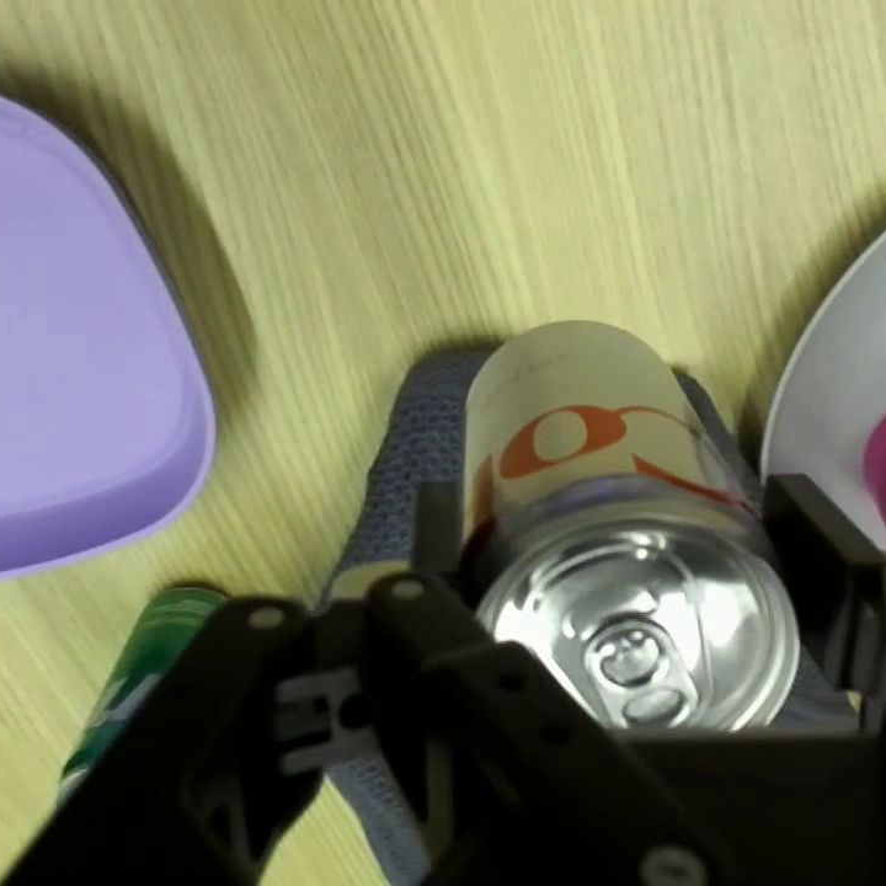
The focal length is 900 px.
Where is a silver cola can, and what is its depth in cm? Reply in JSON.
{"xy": [618, 555], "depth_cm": 14.5}
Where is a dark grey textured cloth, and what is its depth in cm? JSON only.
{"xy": [421, 447], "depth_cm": 35.2}
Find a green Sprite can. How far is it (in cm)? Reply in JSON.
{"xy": [175, 613], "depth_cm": 40.4}
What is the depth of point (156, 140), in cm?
33.4
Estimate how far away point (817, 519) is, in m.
0.146
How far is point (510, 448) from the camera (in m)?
0.175
